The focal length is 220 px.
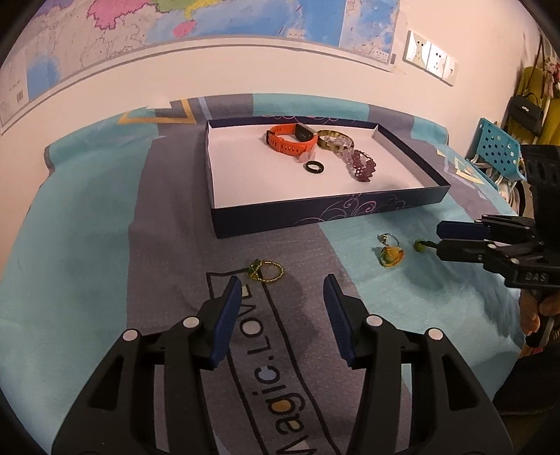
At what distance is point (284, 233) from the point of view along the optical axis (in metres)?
0.18

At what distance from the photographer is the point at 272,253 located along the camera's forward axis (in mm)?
164

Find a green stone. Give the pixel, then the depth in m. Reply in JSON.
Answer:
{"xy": [265, 270], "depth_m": 0.154}

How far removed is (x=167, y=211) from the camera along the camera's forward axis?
179mm

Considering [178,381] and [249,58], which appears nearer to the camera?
[178,381]

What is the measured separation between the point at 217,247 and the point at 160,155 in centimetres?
17.4

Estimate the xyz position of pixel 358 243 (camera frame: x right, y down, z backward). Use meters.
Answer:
(0.067, 0.016, -0.180)

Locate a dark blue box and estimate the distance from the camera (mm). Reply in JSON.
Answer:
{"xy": [315, 213], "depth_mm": 179}

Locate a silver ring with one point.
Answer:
(387,240)

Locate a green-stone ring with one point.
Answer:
(418, 245)

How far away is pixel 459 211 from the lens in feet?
0.79

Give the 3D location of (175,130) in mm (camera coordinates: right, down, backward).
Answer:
(-183, -164, -312)

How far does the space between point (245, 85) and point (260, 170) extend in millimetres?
206

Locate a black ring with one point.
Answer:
[314, 166]

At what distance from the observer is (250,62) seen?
11.25 inches

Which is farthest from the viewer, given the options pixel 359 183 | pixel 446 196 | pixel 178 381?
pixel 446 196

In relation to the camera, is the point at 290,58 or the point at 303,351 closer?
the point at 303,351

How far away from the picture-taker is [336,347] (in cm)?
11.9

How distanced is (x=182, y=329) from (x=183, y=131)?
34.8cm

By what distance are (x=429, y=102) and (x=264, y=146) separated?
53.1cm

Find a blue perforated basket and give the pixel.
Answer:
(496, 149)

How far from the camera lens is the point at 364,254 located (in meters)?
0.17

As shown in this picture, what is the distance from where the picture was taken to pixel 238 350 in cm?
11.2
